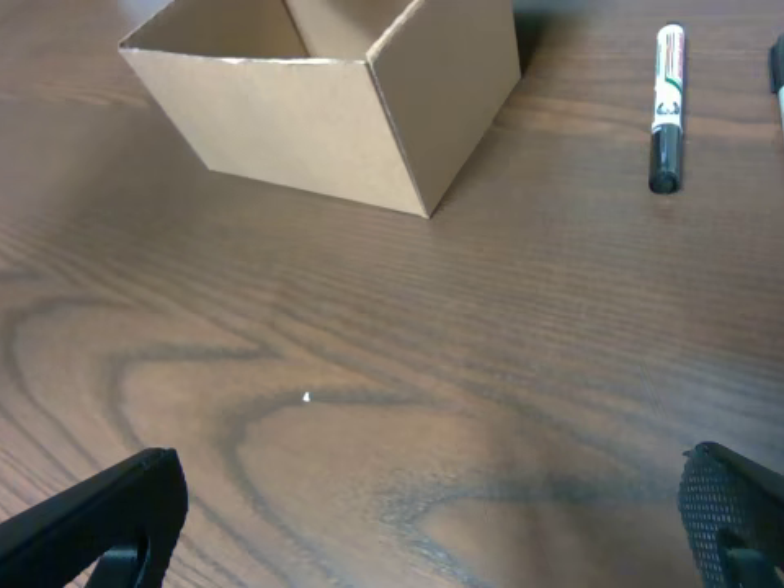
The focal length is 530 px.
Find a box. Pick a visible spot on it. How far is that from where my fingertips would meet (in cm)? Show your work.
Where the fingertips would meet: pixel (425, 486), depth: about 9.5 cm
Box: pixel (330, 97), depth: about 24.8 cm
Forward = object depth - fingertip depth = 24.8 - 9.5 = 15.3 cm
Right of the fingertips: about -4.5 cm
Down from the fingertips: about -12.6 cm
Total distance = sqrt(forward^2 + right^2 + down^2) = sqrt(15.3^2 + (-4.5)^2 + (-12.6)^2) = 20.3 cm
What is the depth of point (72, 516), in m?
0.068
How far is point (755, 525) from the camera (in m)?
0.073
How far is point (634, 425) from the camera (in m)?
0.203
